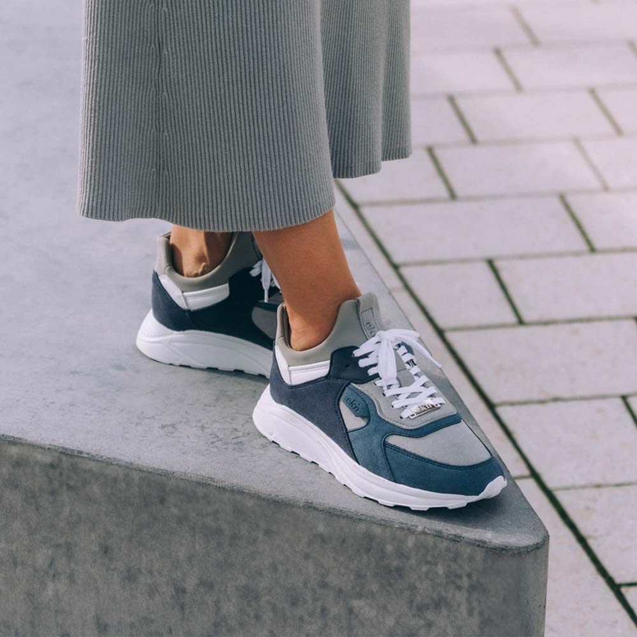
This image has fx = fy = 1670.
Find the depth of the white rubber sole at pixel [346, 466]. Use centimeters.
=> 147.7 centimeters
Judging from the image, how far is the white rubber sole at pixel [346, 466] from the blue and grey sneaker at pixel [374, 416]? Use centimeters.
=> 5.4 centimeters
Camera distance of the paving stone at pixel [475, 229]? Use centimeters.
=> 229.6 centimeters
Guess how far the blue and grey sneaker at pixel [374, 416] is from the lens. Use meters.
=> 1.463 meters
